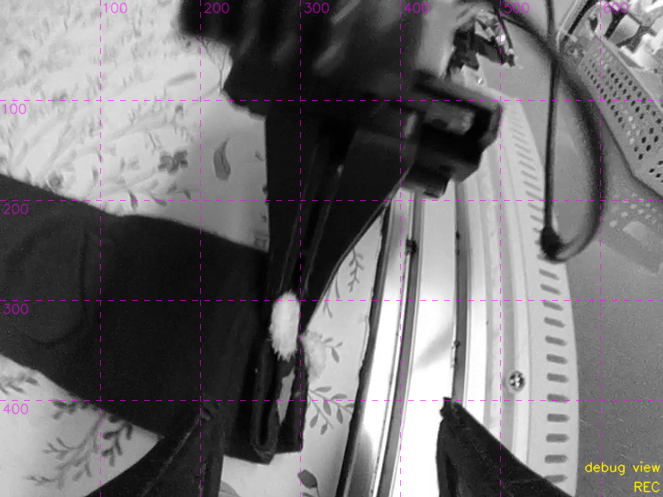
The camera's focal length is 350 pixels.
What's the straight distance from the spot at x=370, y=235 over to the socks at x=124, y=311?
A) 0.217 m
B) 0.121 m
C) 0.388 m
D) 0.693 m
B
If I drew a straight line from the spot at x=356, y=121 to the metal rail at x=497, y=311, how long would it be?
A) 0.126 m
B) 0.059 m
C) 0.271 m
A
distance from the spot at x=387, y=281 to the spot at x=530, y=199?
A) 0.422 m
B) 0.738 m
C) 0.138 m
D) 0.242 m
C
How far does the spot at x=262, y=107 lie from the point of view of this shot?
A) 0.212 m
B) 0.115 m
B
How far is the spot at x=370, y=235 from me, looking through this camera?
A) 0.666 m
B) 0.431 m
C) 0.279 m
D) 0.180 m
D
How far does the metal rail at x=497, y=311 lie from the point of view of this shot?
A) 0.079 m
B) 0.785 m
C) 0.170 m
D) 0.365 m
C
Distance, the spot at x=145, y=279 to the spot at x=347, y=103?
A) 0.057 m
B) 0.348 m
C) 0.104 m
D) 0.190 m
C
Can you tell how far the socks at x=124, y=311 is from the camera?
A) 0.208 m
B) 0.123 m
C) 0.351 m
B
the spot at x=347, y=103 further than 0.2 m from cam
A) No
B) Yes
A
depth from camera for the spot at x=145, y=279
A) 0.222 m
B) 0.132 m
B
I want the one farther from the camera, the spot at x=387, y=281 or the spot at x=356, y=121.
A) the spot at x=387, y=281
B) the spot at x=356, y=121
A
